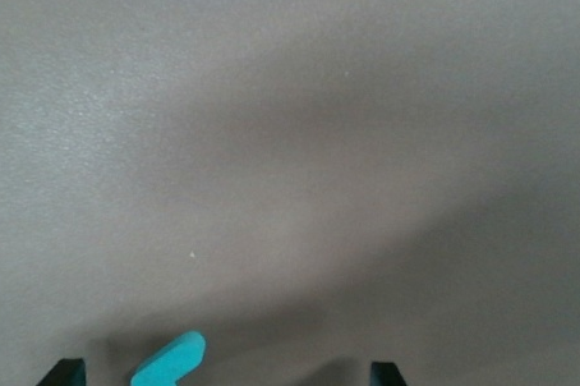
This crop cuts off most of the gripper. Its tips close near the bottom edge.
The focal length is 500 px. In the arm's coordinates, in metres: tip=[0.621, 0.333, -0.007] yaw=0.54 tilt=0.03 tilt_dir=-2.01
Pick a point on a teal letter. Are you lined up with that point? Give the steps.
Teal letter: pixel (169, 371)
Spot straight below the gripper: (232, 373)
Offset right in the picture: about -0.019 m
Offset up in the picture: about 0.008 m
Picture right, in the arm's axes = (cos(yaw), sin(yaw)) = (cos(0.54), sin(0.54)) = (0.858, 0.514)
Picture up, in the arm's axes = (-sin(yaw), cos(yaw)) = (-0.514, 0.858)
Move = offset right * picture right + offset up * picture up = -0.019 * (0.858, 0.514) + 0.008 * (-0.514, 0.858) = (-0.020, -0.003) m
New position = tip + move = (0.621, 0.333) + (-0.020, -0.003) = (0.601, 0.330) m
Length of the move = sqrt((-0.020)^2 + (-0.003)^2) = 0.02022 m
Lined up (within 0.02 m)? 0.02022 >= 0.02, so no
